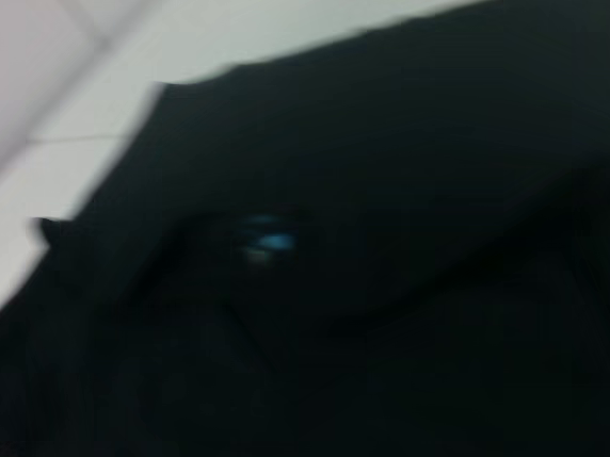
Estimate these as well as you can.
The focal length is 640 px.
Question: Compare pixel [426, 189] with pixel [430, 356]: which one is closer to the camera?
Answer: Pixel [430, 356].

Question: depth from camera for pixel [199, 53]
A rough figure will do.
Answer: Roughly 0.74 m.

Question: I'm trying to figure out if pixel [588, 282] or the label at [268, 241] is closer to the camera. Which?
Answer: Pixel [588, 282].

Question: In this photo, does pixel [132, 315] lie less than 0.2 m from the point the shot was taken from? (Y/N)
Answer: N.

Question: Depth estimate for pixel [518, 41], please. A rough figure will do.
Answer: Roughly 0.44 m.

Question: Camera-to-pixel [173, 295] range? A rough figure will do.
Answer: Roughly 0.45 m.

